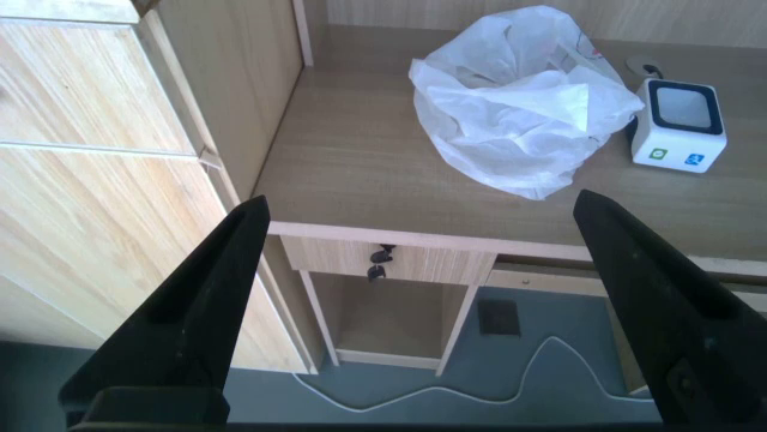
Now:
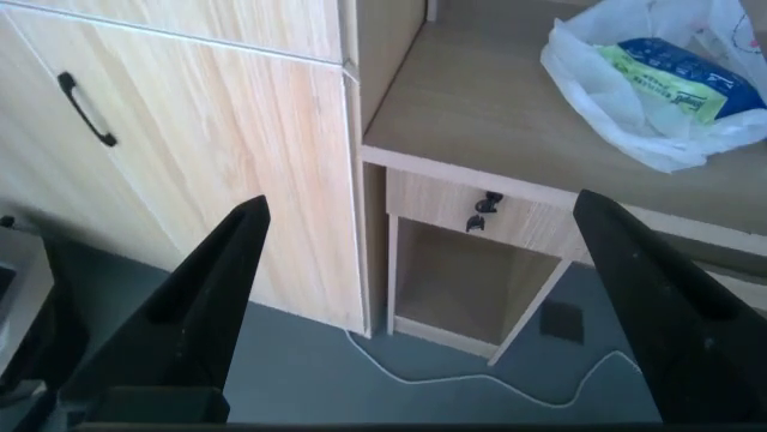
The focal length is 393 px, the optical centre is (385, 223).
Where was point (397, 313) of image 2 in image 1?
[338, 347]
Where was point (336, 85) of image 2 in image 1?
[198, 174]
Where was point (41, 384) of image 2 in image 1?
out of view
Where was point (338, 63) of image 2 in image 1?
[193, 155]
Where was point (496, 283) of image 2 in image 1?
[430, 296]
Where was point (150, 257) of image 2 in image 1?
[62, 340]
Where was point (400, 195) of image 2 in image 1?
[301, 254]
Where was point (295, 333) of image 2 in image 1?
[239, 384]
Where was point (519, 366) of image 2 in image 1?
[465, 371]
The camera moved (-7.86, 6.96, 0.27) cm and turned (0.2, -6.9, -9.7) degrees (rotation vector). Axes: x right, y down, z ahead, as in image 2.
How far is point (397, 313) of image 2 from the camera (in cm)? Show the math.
Same point in image 1: (338, 347)
Lens distortion: small
Corrected for the turn = (338, 347) rotated by (-0.2, 6.9, 9.7) degrees = (365, 342)
Disparity in x = 365 − 397 = -32 px
Pixels from centre = 365 − 385 = -20 px
Depth = (focal length × move right − pixels from centre × move ahead) / disparity = (393 × (-7.86) − (-20) × 0.27) / (-32) = (-3088.98 − (-5.4)) / (-32) = -3083.58 / (-32) = 96.4 cm
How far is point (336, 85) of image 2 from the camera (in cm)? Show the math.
Same point in image 1: (198, 174)
Lens distortion: small
Corrected for the turn = (198, 174) rotated by (-0.2, 6.9, 9.7) degrees = (263, 152)
Disparity in x = 263 − 336 = -73 px
Pixels from centre = 263 − 385 = -122 px
Depth = (focal length × move right − pixels from centre × move ahead) / disparity = (393 × (-7.86) − (-122) × 0.27) / (-73) = (-3088.98 − (-32.94)) / (-73) = -3056.04 / (-73) = 41.9 cm
